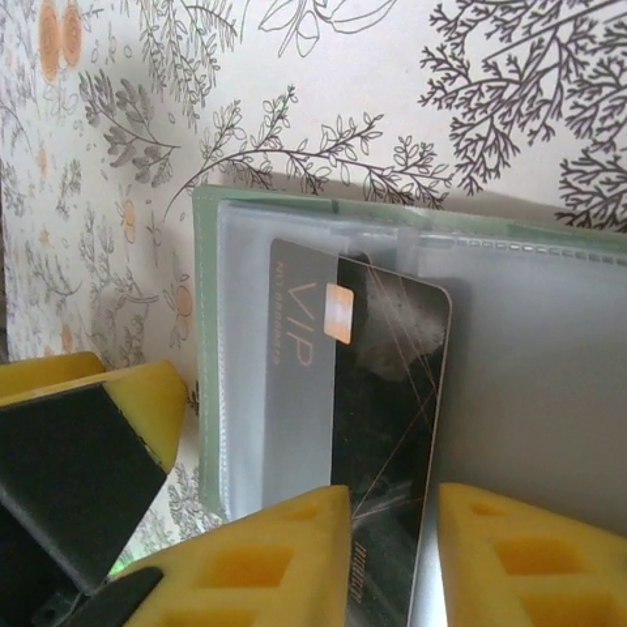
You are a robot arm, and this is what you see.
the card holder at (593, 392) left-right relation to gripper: right
